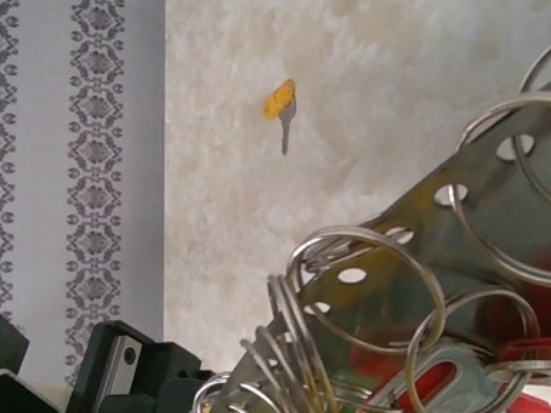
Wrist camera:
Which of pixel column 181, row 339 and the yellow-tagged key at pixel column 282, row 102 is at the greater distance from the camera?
I'd go with pixel column 181, row 339.

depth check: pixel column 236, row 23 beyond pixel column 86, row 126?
no

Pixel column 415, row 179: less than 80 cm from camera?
yes

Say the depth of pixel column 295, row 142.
Around 50.7 cm.

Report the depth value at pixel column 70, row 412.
17.6 cm, roughly.

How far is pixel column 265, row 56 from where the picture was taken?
55.3 cm or so.

